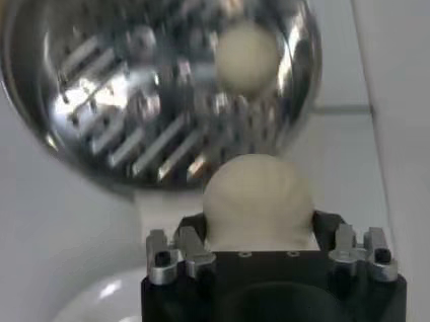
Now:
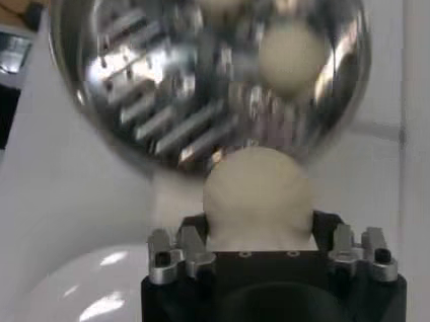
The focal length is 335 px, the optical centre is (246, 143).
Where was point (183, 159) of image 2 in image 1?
[161, 176]
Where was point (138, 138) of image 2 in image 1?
[113, 164]
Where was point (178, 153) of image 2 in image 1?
[156, 171]
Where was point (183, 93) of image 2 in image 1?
[149, 112]
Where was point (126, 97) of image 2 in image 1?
[94, 128]
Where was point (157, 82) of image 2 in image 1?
[122, 107]
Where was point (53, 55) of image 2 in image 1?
[10, 99]
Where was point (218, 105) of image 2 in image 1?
[186, 117]
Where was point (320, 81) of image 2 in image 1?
[281, 72]
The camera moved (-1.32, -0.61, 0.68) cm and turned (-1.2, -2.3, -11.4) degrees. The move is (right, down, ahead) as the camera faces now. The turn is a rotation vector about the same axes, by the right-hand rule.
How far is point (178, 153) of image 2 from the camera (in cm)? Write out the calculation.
Same point in image 1: (156, 171)
Lens distortion: small
Corrected for the turn = (156, 171) rotated by (1.2, 2.3, 11.4) degrees = (167, 147)
Shift in x = 167 − 178 = -11 px
Pixels from centre = 167 − 246 = -79 px
Depth = (focal length × move right − pixels from centre × move ahead) / shift = (335 × (-1.32) − (-79) × 0.68) / (-11) = (-442.2 − (-53.72)) / (-11) = -388.48 / (-11) = 35.3 cm
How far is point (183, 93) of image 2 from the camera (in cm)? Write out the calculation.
Same point in image 1: (149, 112)
Lens distortion: small
Corrected for the turn = (149, 112) rotated by (1.2, 2.3, 11.4) degrees = (172, 88)
Shift in x = 172 − 183 = -11 px
Pixels from centre = 172 − 246 = -74 px
Depth = (focal length × move right − pixels from centre × move ahead) / shift = (335 × (-1.32) − (-74) × 0.68) / (-11) = (-442.2 − (-50.32)) / (-11) = -391.88 / (-11) = 35.6 cm
